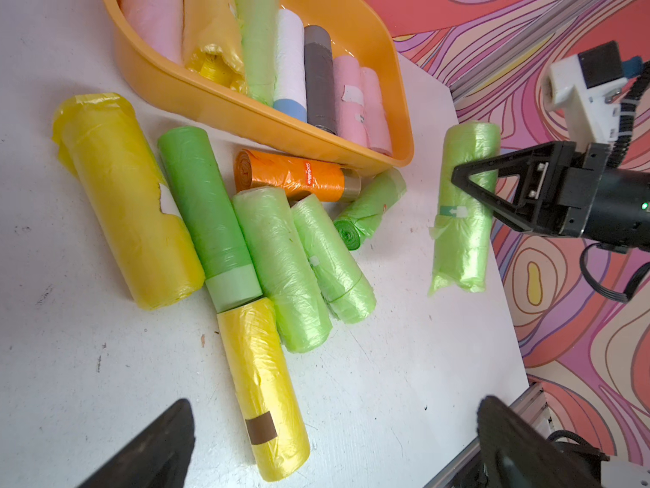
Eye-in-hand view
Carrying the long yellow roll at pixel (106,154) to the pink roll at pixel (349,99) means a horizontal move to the right in the frame.
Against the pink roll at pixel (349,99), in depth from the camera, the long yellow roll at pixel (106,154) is closer.
